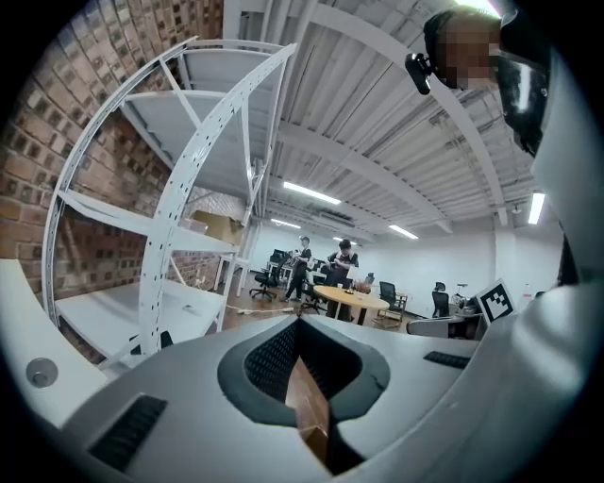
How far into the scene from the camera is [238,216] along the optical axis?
11.299 feet

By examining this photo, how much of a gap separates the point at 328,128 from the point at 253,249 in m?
4.309

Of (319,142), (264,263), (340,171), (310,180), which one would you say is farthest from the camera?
(264,263)

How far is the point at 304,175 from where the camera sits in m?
3.135

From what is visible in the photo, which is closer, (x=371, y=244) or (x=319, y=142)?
(x=319, y=142)

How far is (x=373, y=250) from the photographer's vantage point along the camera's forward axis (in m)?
5.378

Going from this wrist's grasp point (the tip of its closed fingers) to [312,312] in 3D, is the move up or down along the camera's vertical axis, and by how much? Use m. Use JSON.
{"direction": "down", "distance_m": 1.456}

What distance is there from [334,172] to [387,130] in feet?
4.329

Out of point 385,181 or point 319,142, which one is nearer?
point 319,142

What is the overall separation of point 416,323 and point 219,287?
3439mm

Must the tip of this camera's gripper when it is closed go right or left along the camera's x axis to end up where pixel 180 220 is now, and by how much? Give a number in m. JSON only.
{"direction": "left", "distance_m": 0.580}

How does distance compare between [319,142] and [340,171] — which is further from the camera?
[340,171]

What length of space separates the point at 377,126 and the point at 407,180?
1.396 meters

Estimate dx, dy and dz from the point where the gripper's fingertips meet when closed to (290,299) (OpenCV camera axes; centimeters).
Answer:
(-31.4, 145.3, 332.1)

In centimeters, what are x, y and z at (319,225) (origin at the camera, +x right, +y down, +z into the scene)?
(62.0, -50.7, 513.6)

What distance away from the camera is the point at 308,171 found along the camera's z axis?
2.913m

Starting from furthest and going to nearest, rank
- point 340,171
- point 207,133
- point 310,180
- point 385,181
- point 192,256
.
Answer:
point 310,180 > point 340,171 > point 385,181 > point 192,256 > point 207,133

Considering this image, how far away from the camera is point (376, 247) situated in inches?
209.96

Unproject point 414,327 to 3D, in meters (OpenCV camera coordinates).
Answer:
(0.203, 0.160, 0.194)

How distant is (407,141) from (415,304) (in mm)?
4256

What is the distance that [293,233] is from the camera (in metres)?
5.255

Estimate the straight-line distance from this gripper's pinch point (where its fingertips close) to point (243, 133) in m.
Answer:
0.561

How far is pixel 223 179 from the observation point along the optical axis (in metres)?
0.816

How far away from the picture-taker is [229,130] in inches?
15.82

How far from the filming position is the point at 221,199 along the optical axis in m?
1.977

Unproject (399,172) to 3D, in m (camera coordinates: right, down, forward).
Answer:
(1.795, -1.253, 2.194)

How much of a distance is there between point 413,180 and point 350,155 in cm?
142.9
